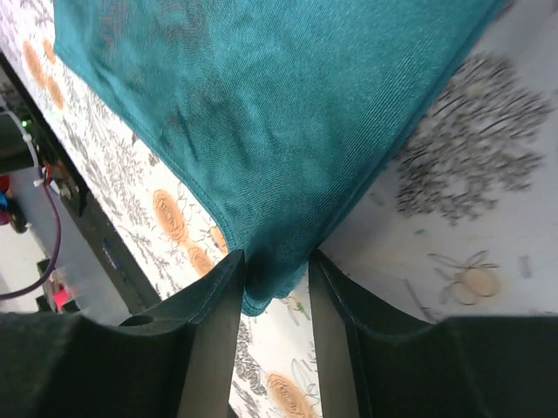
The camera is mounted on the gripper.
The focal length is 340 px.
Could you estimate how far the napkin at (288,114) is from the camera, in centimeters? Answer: around 12.8 cm
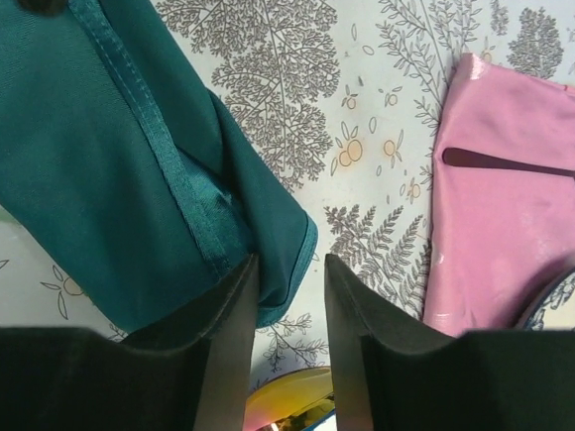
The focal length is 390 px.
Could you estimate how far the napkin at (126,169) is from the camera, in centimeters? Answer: around 13.4 cm
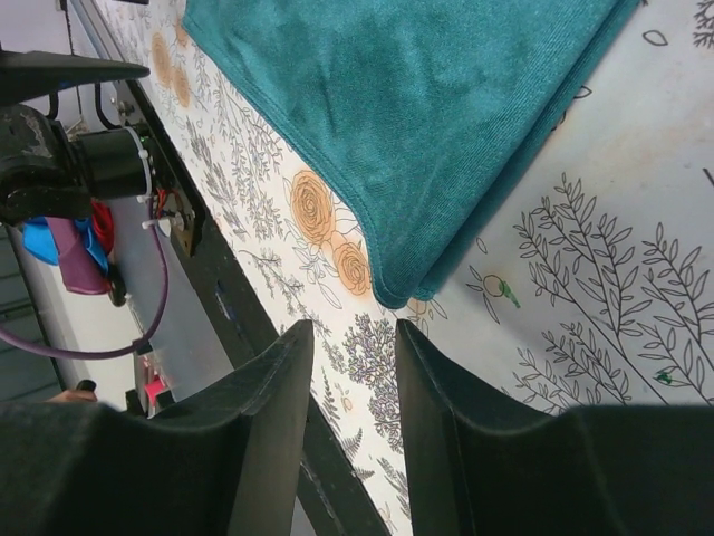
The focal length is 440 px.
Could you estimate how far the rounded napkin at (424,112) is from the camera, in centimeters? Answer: around 15.0 cm
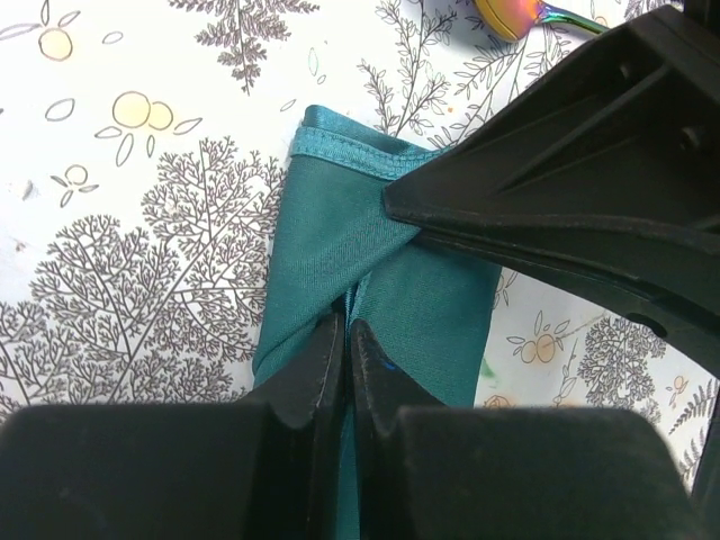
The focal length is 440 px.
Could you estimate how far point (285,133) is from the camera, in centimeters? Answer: around 14.6 cm
